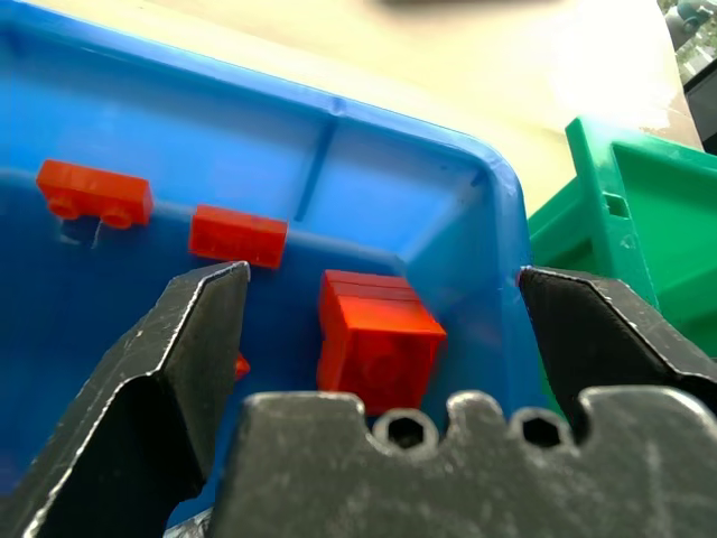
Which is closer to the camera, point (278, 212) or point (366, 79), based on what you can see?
point (278, 212)

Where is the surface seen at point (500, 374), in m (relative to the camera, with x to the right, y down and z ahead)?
(0.039, 0.028, 0.116)

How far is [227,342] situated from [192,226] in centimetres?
8.6

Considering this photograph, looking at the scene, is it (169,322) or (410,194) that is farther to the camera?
(410,194)

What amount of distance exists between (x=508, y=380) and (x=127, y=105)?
0.434 ft

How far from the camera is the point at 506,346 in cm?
11.7

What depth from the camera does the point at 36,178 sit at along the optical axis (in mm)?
143

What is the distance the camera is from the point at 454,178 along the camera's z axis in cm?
15.2

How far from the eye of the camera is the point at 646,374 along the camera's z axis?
0.06 m

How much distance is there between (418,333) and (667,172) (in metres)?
0.11

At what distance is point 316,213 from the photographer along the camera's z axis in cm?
16.9

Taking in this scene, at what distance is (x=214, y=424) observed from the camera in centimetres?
7.5

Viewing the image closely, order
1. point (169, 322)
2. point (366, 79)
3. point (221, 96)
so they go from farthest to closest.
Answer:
point (366, 79)
point (221, 96)
point (169, 322)

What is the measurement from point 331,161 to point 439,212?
45 mm

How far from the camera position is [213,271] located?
8.4 centimetres

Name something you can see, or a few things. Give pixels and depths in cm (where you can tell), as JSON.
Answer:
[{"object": "orange brick", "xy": [374, 336], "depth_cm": 13.2}, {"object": "green bin", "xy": [639, 189]}]

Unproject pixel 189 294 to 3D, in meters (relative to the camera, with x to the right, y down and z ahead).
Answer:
(-0.027, 0.004, 0.072)

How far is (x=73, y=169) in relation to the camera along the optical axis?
0.15 meters
